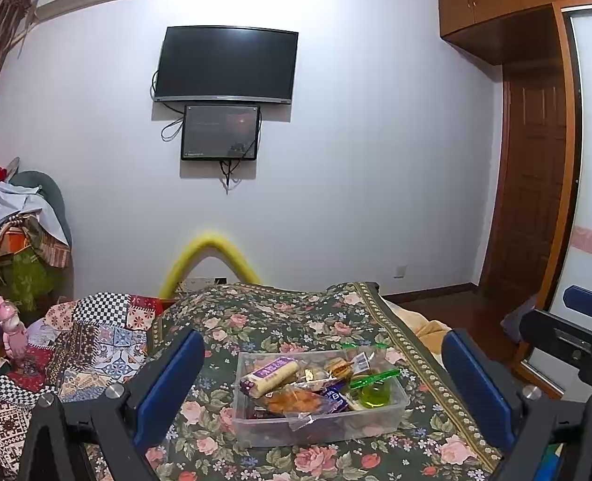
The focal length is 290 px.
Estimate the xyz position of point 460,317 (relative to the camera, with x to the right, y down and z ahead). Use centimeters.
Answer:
(115.1, 54.6, 174.1)

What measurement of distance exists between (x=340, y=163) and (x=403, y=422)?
1412mm

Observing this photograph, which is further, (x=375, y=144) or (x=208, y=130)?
(x=375, y=144)

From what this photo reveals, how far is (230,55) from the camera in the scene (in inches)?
47.11

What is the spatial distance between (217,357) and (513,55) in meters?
2.528

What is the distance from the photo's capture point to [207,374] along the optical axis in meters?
0.468

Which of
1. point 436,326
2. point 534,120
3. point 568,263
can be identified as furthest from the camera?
point 534,120

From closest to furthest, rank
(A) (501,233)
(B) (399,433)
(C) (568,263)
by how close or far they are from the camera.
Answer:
(B) (399,433), (C) (568,263), (A) (501,233)

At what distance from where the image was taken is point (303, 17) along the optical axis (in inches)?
50.36

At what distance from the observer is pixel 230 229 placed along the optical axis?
151.6 centimetres

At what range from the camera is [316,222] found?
1.633 m

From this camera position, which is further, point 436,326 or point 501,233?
point 501,233

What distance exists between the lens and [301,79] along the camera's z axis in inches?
54.72

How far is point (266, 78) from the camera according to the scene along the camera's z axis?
1280 millimetres

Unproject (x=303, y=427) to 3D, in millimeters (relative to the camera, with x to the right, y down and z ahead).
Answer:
(5, 248, 325)

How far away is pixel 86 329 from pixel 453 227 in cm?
225.5

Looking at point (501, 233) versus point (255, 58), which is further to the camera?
point (501, 233)

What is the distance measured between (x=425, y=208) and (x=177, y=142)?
158.6cm

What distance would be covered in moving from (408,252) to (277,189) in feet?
3.277

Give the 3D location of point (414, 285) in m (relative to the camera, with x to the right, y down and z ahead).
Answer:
(0.872, 0.334, 1.974)

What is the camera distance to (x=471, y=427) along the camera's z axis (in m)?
0.317

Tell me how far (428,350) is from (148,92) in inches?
63.23

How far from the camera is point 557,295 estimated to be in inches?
35.32
